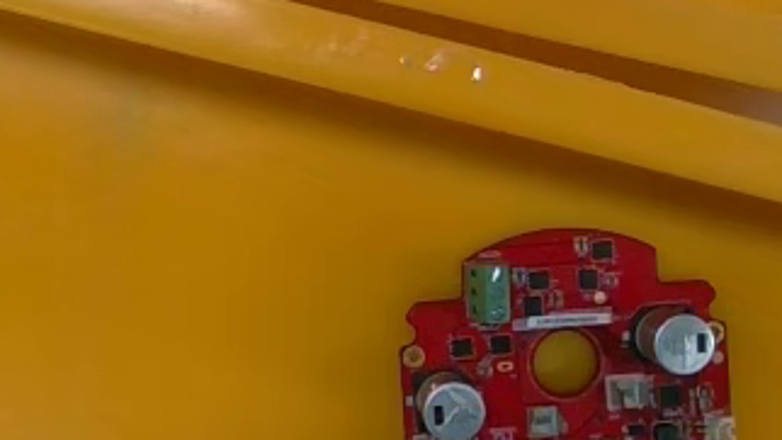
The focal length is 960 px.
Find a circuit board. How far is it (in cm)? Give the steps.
Position in the image: (564, 390)
Edge pixels: (403, 405), (727, 378)
Span in pixels = √((727 − 403)² + (405 − 378)²) = 325 px
Physical span ≈ 9.0 cm
Depth = focal length × physical span / span in pixels = 960 × 9.0 / 325 = 26.6 cm
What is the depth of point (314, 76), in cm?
19.4
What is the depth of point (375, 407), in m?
0.275
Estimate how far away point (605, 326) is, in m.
0.265
